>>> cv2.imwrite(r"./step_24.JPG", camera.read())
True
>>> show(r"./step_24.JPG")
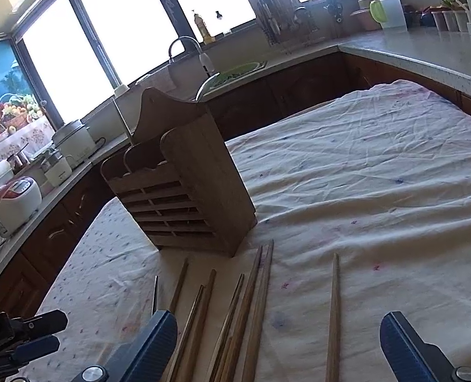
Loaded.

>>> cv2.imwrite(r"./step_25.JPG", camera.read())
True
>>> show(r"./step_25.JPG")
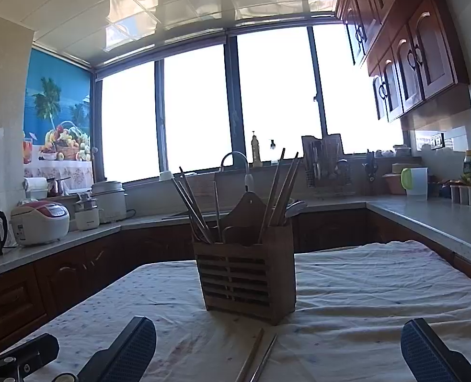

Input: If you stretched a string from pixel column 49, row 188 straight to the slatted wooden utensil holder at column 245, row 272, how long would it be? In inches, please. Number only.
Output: 76.6
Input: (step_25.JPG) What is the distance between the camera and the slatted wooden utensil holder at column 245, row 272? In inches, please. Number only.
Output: 15.9
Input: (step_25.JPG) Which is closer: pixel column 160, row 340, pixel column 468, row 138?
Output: pixel column 160, row 340
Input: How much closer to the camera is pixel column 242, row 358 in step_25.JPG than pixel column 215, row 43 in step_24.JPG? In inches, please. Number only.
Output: 54.7
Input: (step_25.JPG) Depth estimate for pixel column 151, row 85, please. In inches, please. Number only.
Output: 97.0
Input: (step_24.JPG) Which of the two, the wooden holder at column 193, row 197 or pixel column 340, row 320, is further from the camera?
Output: wooden holder at column 193, row 197
